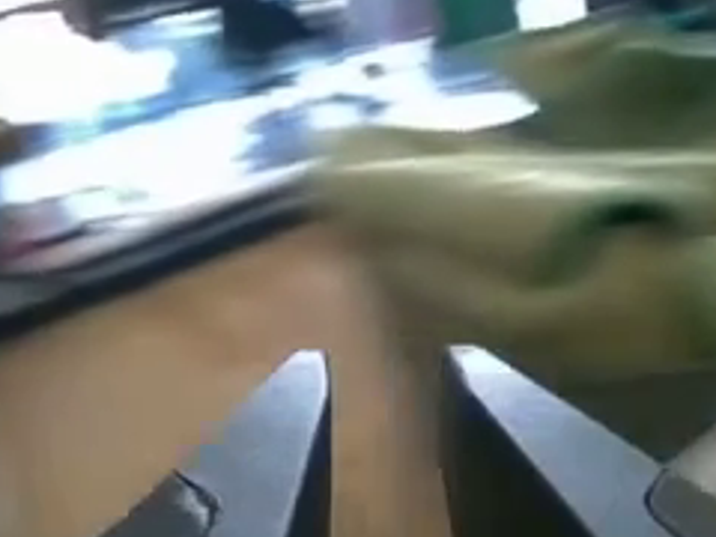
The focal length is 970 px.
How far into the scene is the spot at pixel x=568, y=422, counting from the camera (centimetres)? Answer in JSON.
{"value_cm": 8.8}
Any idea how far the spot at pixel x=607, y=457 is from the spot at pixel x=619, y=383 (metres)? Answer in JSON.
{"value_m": 0.194}
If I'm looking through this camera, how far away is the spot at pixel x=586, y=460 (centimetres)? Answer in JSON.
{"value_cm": 7.9}
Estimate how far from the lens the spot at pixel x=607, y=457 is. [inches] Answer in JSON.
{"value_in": 3.2}
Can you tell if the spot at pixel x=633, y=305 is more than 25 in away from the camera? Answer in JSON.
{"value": false}
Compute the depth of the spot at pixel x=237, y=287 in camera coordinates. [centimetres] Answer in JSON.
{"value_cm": 72.6}
